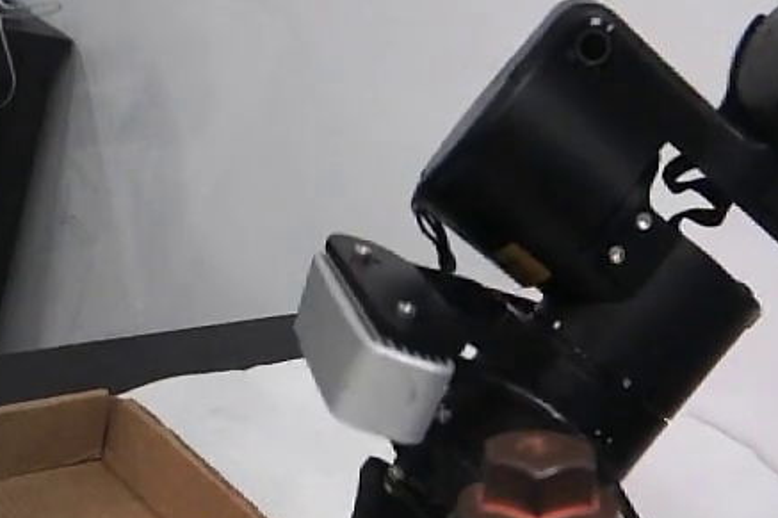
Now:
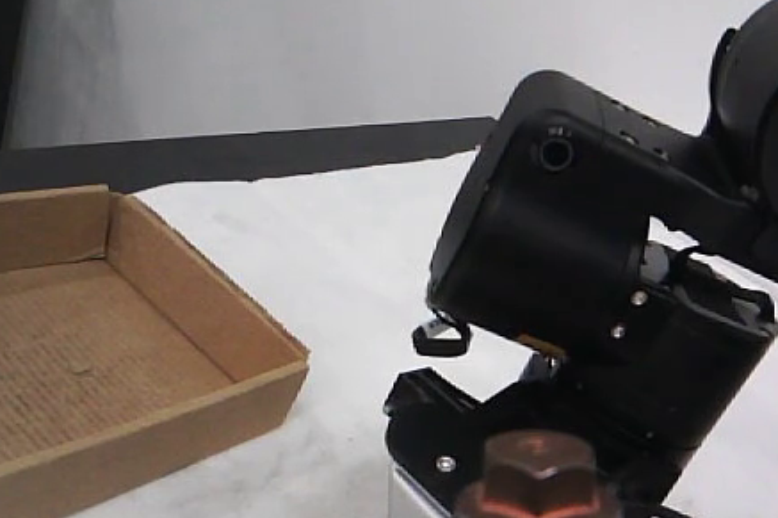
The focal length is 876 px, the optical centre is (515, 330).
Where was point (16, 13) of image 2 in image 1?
[18, 206]
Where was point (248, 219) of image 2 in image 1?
[241, 410]
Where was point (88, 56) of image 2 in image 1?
[85, 243]
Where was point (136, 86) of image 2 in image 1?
[131, 271]
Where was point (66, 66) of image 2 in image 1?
[64, 254]
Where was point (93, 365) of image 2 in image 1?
out of view
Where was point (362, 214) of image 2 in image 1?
hidden
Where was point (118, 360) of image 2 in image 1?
out of view
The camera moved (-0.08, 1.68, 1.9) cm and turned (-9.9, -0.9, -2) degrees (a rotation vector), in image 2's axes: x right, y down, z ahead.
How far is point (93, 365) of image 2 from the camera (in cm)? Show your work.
Match in image 1: out of view, so can't triangulate
Depth by eye ≈ 40.3 cm
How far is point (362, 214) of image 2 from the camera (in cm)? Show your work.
Match in image 1: hidden, so can't triangulate
Depth by eye ≈ 63.2 cm
